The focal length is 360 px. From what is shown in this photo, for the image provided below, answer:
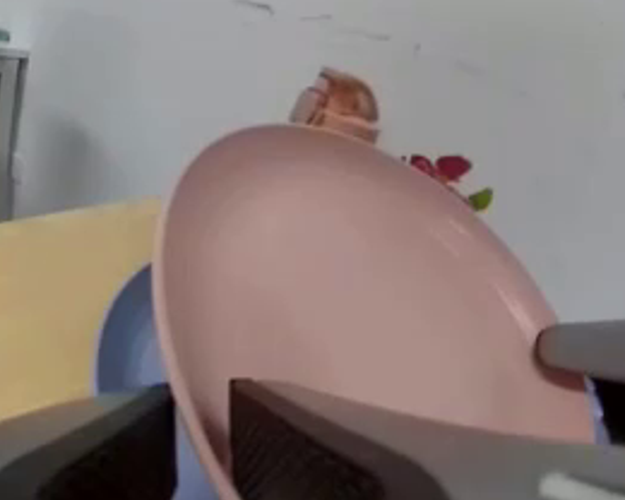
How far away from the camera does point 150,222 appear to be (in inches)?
12.37

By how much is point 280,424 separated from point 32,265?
8.47 inches

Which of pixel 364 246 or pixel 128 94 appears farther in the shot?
pixel 128 94

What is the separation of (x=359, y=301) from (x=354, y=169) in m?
0.077

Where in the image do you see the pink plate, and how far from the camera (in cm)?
[347, 296], 19.1 cm

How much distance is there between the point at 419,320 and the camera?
20.6 cm

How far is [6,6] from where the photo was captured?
2.440 ft

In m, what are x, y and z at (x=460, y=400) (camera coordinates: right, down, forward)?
(0.083, 0.080, 0.198)

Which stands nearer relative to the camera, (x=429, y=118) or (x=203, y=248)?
(x=203, y=248)

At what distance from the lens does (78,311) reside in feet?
0.640

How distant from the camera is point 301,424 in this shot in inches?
3.42

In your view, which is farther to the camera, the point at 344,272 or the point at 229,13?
the point at 229,13

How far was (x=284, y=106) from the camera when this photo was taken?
1.519 ft

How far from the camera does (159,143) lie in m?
0.576

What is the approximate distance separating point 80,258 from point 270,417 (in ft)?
0.701

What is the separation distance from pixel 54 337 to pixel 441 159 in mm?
317

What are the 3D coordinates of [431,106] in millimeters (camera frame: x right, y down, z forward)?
(137, -152, 394)

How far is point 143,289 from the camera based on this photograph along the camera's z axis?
7.49 inches
